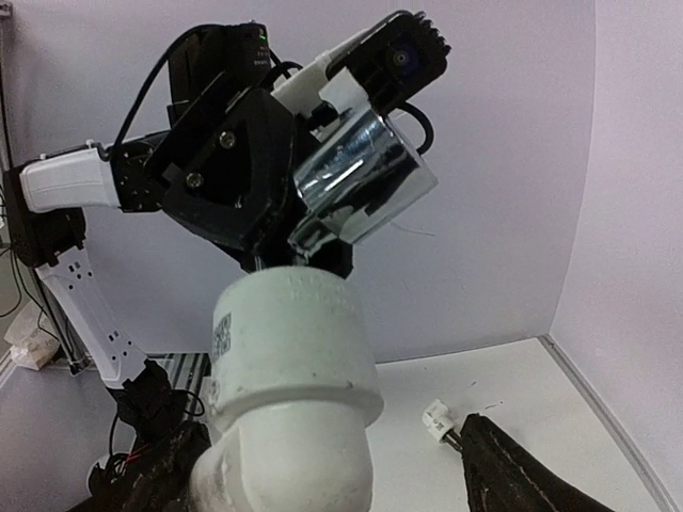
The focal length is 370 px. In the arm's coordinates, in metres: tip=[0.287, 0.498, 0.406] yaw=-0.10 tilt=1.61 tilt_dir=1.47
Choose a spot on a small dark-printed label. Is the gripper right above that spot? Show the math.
Small dark-printed label: at (221, 333)
Going straight down, the gripper lands at: (341, 440)
Offset right in the picture ≈ -0.024 m
Offset up in the picture ≈ -0.005 m, after correcting for the viewing angle (in raw pixels, the point is above the landing spot)
Picture right, in the arm's axes = (cos(yaw), sin(yaw)) = (cos(-0.10), sin(-0.10)) = (0.995, -0.100)
Picture up, in the arm's axes = (-sin(yaw), cos(yaw)) = (0.100, 0.995)
Move = offset right × picture right + offset up × picture up = -0.024 × (0.995, -0.100) + (-0.005) × (0.100, 0.995) = (-0.024, -0.003) m
New position = tip + move = (0.287, 0.498) + (-0.024, -0.003) = (0.263, 0.495) m
Length of the move = √((-0.024)² + (-0.003)²) = 0.024 m
Lined up (within 0.02 m)? 0.024 ≥ 0.02, so no
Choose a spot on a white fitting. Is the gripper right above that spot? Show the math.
White fitting: at (295, 399)
Going straight down, the gripper lands at: (341, 440)
Offset right in the picture ≈ -0.007 m
Offset up in the picture ≈ -0.019 m, after correcting for the viewing angle (in raw pixels, the point is above the landing spot)
Picture right, in the arm's axes = (cos(yaw), sin(yaw)) = (cos(-0.10), sin(-0.10)) = (0.995, -0.100)
Picture up, in the arm's axes = (-sin(yaw), cos(yaw)) = (0.100, 0.995)
Move = offset right × picture right + offset up × picture up = -0.007 × (0.995, -0.100) + (-0.019) × (0.100, 0.995) = (-0.009, -0.018) m
New position = tip + move = (0.287, 0.498) + (-0.009, -0.018) = (0.278, 0.480) m
Length of the move = √((-0.009)² + (-0.018)²) = 0.02012 m
Lined up (within 0.02 m)? 0.02012 ≥ 0.02, so no
